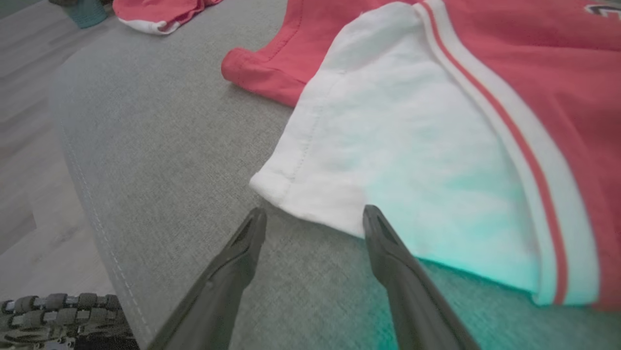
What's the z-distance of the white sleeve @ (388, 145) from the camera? Around 11.7 cm.
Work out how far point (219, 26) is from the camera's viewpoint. Around 24.9 cm.
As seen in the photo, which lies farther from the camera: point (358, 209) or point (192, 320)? Point (358, 209).
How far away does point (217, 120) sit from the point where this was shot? Around 17.5 cm.
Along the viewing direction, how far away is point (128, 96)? Around 22.5 cm.
